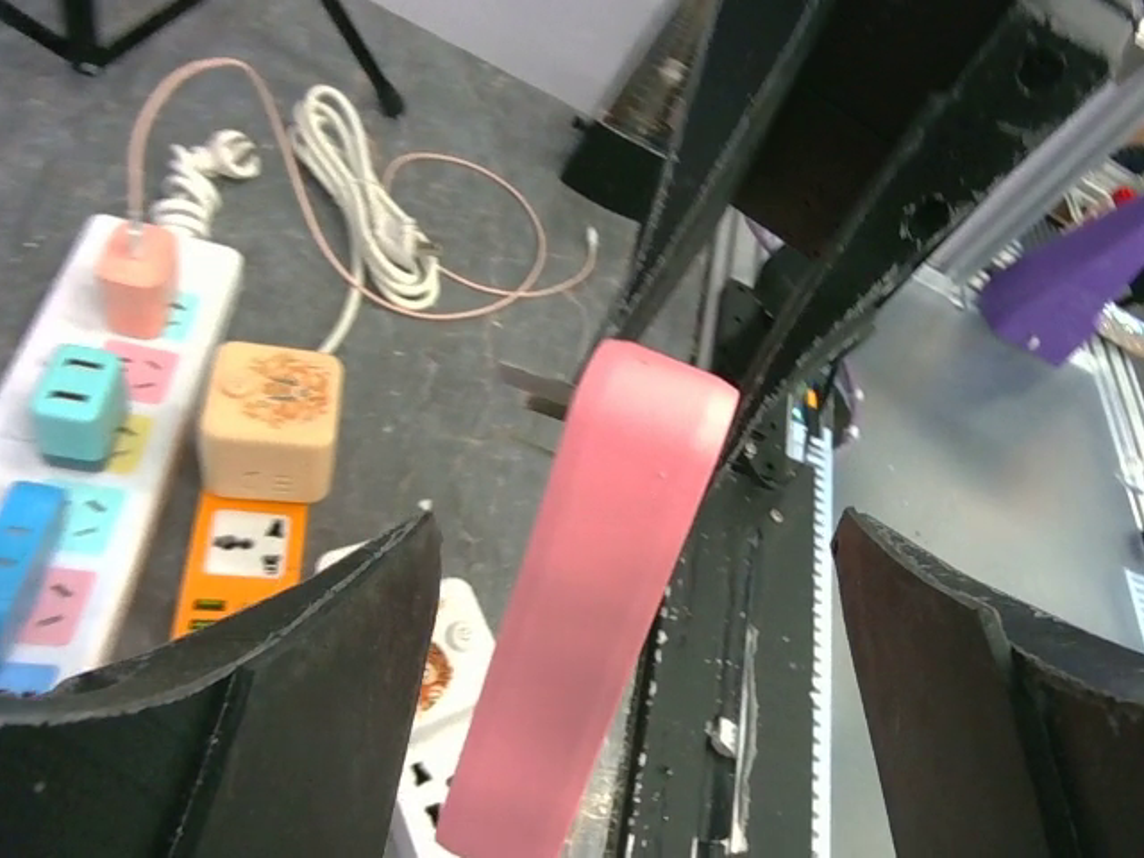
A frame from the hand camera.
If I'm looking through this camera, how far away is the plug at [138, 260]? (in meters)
Relative to the camera, the plug at [138, 260] sits at a depth of 0.382 m.
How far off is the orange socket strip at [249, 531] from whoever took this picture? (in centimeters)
The distance between the lens and the orange socket strip at [249, 531] is 37.8 cm.
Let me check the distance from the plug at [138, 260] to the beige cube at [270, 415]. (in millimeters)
Going straight from the plug at [138, 260] to the beige cube at [270, 415] covers 118 mm.
